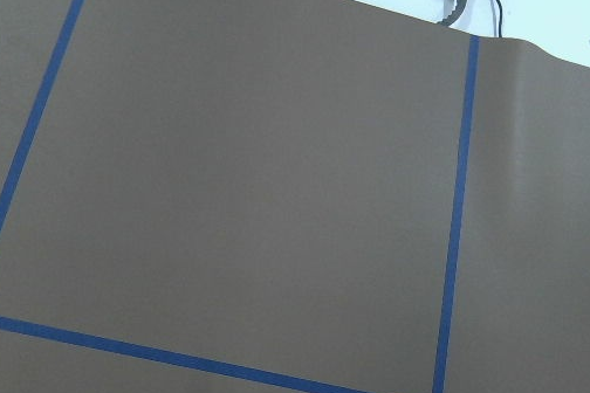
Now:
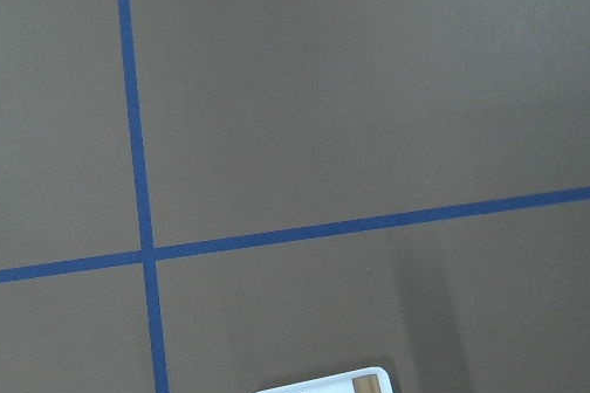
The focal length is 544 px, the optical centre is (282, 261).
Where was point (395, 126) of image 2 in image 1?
[237, 281]
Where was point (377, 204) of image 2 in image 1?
[193, 344]
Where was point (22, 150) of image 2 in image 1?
out of view
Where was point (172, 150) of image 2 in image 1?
[31, 227]
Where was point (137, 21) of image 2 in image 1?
[53, 102]
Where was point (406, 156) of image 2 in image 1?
[237, 310]
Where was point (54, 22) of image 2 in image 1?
out of view
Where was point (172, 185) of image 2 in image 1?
[16, 259]
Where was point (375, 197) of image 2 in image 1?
[194, 337]
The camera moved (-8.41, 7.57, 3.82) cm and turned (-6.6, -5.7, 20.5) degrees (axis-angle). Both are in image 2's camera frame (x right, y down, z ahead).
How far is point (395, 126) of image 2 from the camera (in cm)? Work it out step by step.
Same point in image 1: (237, 281)
Lens distortion: small
Corrected for the turn = (237, 281) rotated by (6.6, 5.7, -20.5) degrees = (289, 224)
Shift in x = 289 - 395 = -106 px
Pixels from centre = 289 - 282 = 7 px
Depth = (focal length * move right - pixels from centre * move ahead) / shift = (544 * (-8.41) - 7 * 3.82) / (-106) = (-4575.04 - 26.74) / (-106) = -4601.78 / (-106) = 43.4 cm
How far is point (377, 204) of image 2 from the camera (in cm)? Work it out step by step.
Same point in image 1: (193, 344)
Lens distortion: small
Corrected for the turn = (193, 344) rotated by (6.6, 5.7, -20.5) degrees = (270, 297)
Shift in x = 270 - 377 = -107 px
Pixels from centre = 270 - 282 = -12 px
Depth = (focal length * move right - pixels from centre * move ahead) / shift = (544 * (-8.41) - (-12) * 3.82) / (-107) = (-4575.04 - (-45.84)) / (-107) = -4529.2 / (-107) = 42.3 cm
